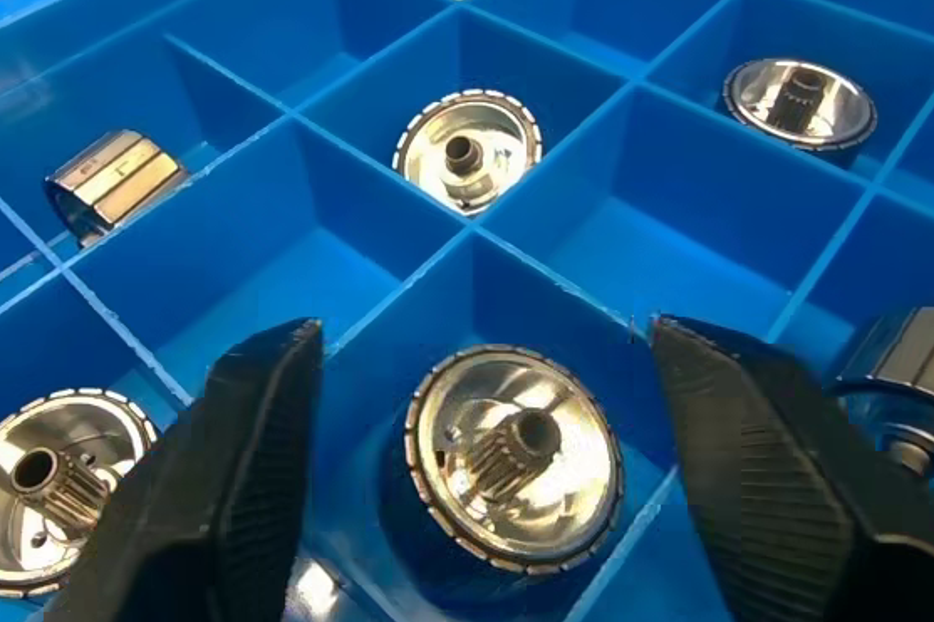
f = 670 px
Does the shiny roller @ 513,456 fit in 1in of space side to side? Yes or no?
no
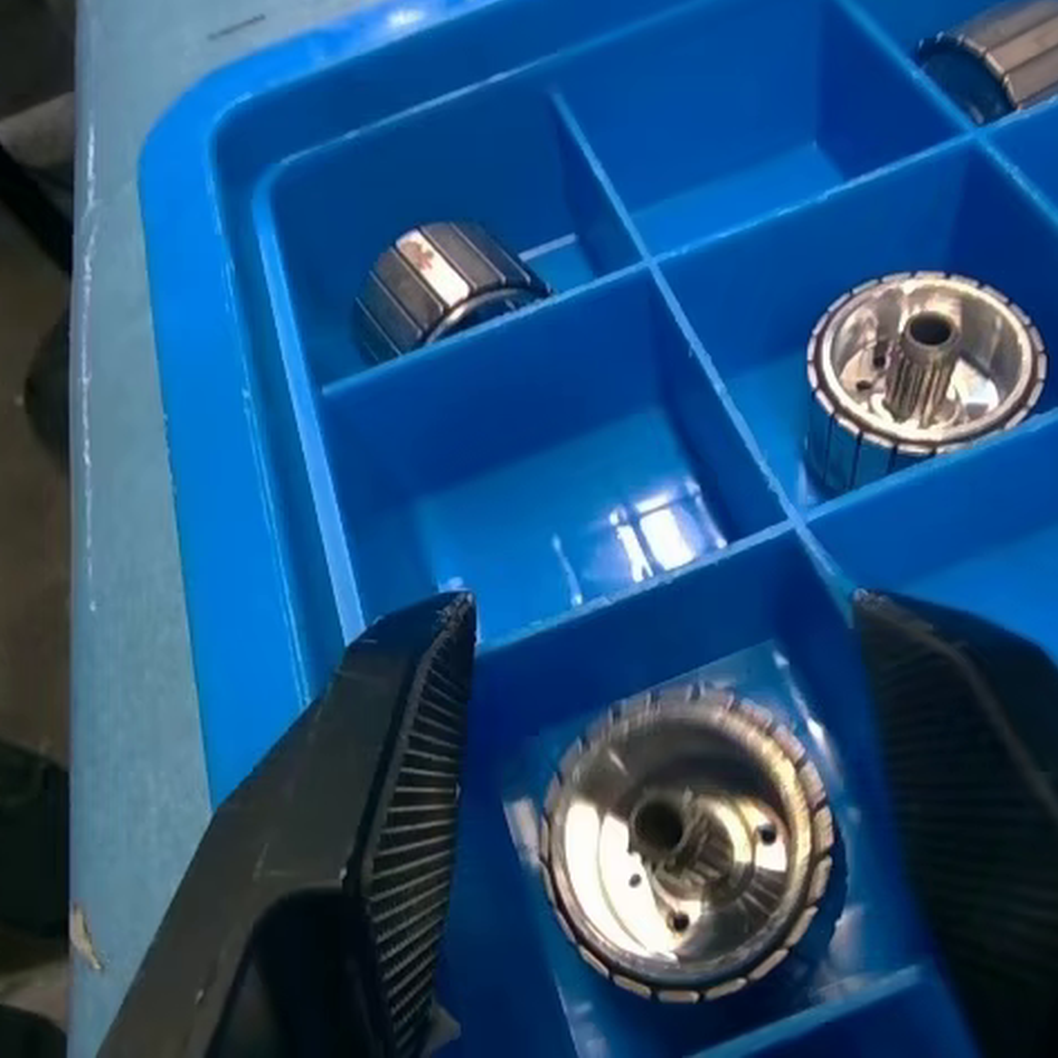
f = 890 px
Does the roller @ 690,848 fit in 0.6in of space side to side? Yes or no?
no
